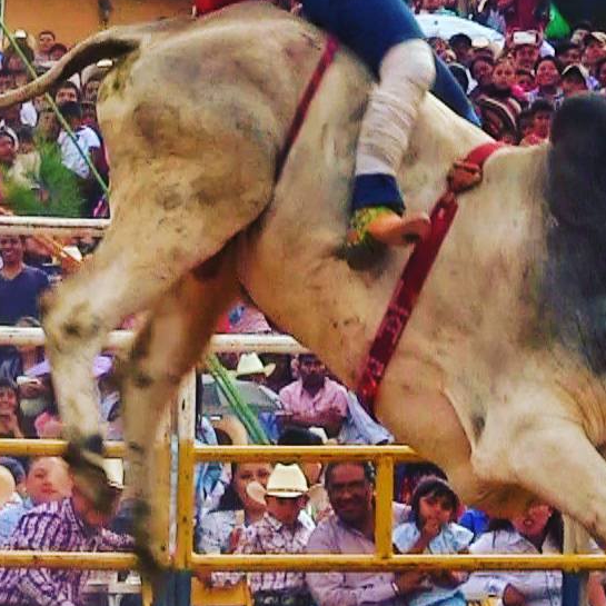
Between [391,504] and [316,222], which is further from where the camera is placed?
[391,504]

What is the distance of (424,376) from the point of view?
22.8 feet

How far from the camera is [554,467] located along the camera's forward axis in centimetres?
659

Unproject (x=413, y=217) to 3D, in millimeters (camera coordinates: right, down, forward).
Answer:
(286, -223, 6733)

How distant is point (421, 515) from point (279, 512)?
554mm

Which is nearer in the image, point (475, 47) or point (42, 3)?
point (475, 47)

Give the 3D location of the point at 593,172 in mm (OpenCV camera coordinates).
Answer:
(778, -349, 6927)

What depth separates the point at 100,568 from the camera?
928 centimetres

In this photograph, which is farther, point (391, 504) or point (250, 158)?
point (391, 504)

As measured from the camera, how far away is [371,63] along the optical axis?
7011mm

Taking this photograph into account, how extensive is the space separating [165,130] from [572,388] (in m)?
1.31

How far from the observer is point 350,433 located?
1053 centimetres

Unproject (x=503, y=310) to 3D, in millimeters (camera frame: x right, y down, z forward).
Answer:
(531, 21, 6868)

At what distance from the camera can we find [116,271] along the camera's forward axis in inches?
277

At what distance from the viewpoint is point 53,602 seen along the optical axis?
384 inches

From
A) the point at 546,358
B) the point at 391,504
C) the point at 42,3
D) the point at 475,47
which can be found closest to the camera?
the point at 546,358

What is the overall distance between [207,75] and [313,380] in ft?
12.4

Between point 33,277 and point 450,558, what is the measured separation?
10.6 feet

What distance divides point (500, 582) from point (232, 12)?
3.87m

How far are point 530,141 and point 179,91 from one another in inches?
252

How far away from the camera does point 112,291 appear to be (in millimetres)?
7018

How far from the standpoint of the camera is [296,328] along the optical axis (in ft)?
23.5

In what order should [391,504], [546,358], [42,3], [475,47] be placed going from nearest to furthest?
[546,358], [391,504], [475,47], [42,3]
